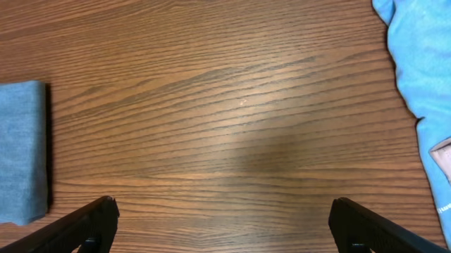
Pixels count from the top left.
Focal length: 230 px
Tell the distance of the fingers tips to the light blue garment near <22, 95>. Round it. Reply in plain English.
From the end effector fingertips to the light blue garment near <22, 95> it is 32cm.
